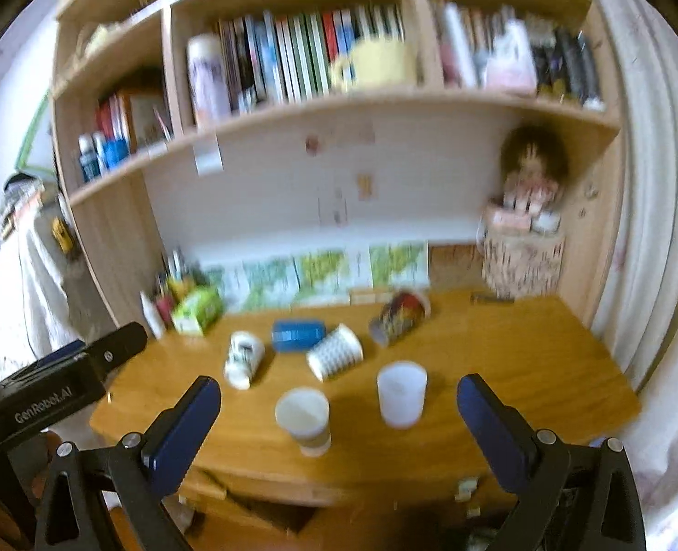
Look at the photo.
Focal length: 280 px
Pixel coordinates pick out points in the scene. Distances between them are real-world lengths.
The straight-line distance between pixel (508,258) and pixel (226,228) is 73.1 cm.
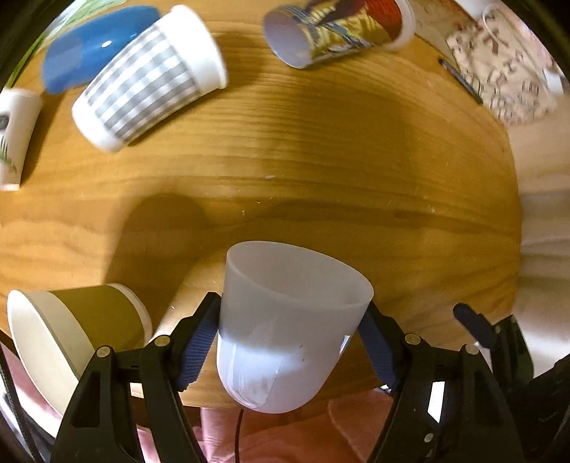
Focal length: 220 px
The straight-line distance between pixel (240,187) and pixel (109,262) is 10.7 cm.
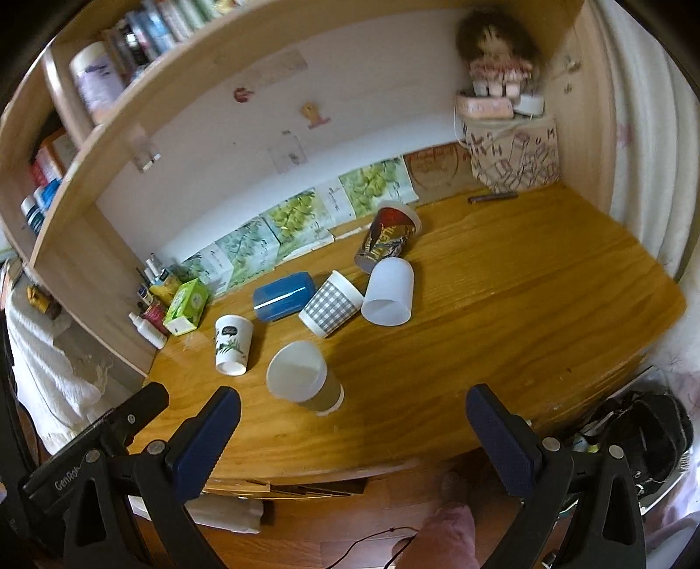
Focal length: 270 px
The straight-line distance between pixel (222,371) and pixel (307,82) is 57.8 cm.
